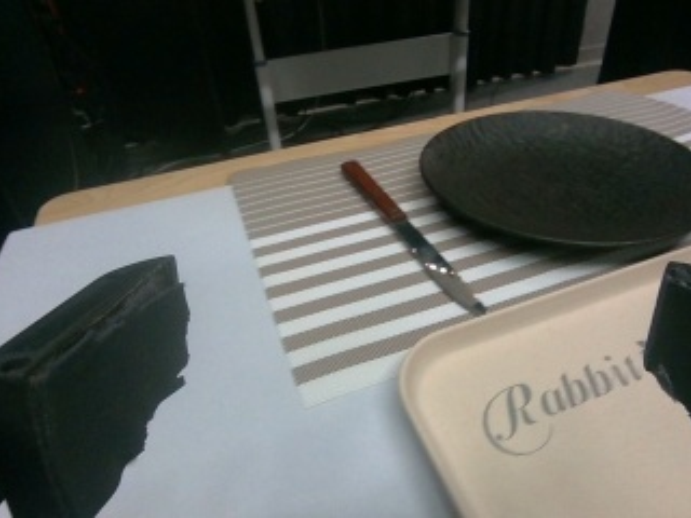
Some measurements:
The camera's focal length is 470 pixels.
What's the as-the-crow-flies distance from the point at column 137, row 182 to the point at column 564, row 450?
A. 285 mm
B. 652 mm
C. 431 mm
C.
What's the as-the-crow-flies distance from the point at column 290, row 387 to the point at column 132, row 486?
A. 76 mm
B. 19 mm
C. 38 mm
A.
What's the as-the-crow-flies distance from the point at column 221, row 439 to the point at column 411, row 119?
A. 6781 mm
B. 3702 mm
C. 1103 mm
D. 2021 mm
D.
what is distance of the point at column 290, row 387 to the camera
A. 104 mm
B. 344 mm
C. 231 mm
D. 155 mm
C.
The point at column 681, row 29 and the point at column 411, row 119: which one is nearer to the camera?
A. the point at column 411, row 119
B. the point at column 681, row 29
B.
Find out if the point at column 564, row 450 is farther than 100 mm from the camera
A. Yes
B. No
A.
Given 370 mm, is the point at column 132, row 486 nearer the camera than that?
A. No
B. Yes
B.
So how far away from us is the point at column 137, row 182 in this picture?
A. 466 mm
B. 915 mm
A.
